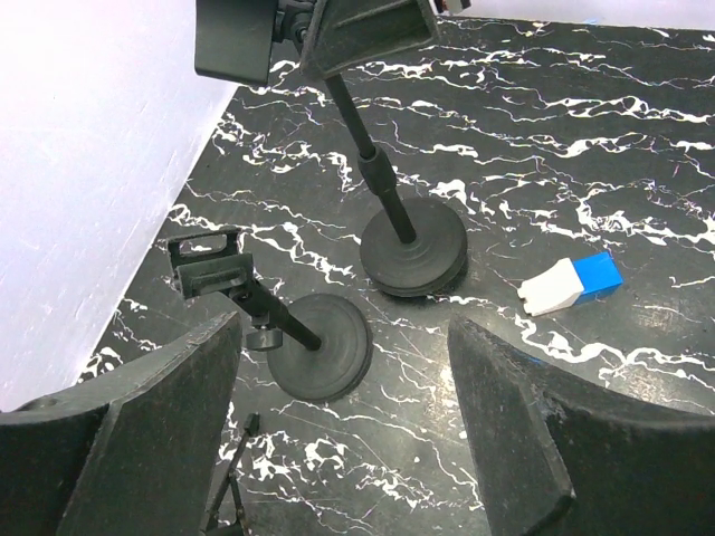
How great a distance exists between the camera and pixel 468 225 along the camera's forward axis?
0.475m

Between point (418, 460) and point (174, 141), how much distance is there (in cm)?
49.0

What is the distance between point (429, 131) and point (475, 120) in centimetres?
5.5

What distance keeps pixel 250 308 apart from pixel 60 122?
31.8 centimetres

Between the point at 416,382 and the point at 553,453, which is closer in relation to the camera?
the point at 553,453

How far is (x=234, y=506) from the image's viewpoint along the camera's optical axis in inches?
16.99

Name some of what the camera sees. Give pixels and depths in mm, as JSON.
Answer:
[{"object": "small empty clip", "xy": [207, 269], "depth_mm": 264}]

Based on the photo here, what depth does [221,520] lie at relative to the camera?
0.431m

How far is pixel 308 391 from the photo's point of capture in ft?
1.436

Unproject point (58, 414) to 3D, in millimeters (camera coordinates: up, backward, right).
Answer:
(-21, -63, -42)

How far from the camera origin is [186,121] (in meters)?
0.586

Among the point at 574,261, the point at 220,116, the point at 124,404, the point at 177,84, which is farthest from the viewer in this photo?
the point at 220,116

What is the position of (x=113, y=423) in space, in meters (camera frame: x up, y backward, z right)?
(-0.024, -0.069, -0.037)

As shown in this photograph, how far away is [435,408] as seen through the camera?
0.417m

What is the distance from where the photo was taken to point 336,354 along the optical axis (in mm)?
442

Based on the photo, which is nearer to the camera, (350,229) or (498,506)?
(498,506)

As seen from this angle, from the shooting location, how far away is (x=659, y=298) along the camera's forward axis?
1.312 ft

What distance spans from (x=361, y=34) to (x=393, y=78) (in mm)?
377
